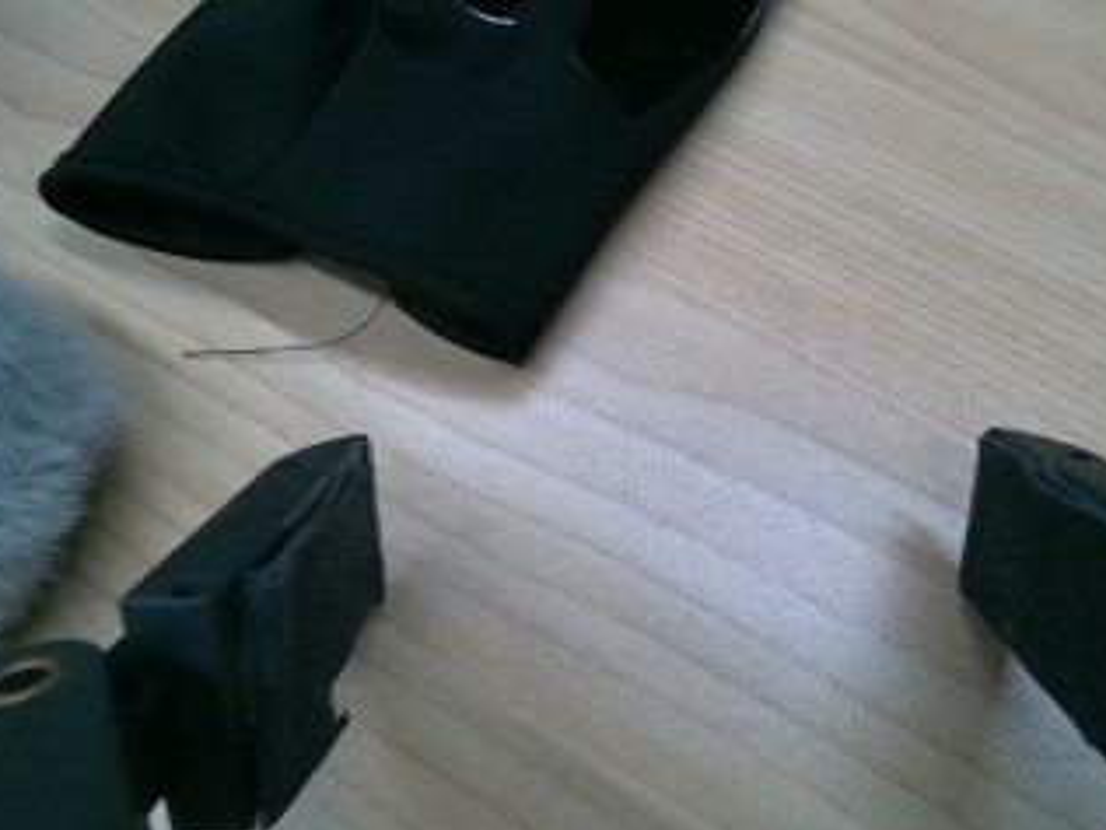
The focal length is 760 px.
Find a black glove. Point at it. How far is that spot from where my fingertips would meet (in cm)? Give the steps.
Where the fingertips would meet: at (664, 464), depth ≈ 11.2 cm
Black glove: at (418, 138), depth ≈ 12.5 cm
Ahead = object depth - fingertip depth = 12.5 - 11.2 = 1.3 cm
Right of the fingertips ≈ -3.9 cm
Down from the fingertips ≈ -5.3 cm
Total distance = √(ahead² + right² + down²) = √(1.3² + (-3.9)² + (-5.3)²) = 6.7 cm
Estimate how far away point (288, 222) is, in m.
0.12
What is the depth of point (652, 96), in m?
0.14
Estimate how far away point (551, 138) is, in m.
0.13
